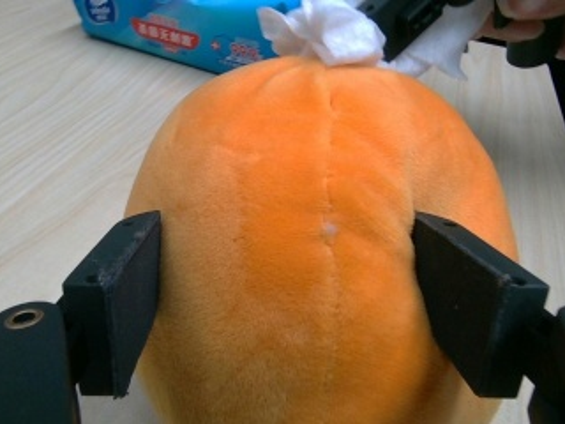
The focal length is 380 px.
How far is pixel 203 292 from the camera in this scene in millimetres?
80

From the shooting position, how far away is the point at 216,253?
8.1cm

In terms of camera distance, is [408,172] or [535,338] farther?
[408,172]

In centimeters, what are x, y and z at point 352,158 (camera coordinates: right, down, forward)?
(1.5, -1.2, 8.7)

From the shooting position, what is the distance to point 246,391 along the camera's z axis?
0.246 ft

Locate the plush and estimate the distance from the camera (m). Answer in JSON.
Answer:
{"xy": [325, 219], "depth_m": 0.081}

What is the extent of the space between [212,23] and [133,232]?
0.235 meters

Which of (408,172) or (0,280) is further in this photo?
(0,280)

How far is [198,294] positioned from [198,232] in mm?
13

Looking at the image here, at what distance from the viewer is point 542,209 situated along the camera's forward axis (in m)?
0.234

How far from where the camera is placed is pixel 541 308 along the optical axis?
68 mm

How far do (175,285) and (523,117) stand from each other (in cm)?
31.8

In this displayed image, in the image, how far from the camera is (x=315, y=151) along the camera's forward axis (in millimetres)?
87

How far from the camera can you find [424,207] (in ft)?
0.302

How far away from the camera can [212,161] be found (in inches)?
3.45

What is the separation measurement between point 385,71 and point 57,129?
207mm

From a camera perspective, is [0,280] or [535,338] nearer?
[535,338]

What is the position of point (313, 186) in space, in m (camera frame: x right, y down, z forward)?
(0.006, -0.005, 0.083)
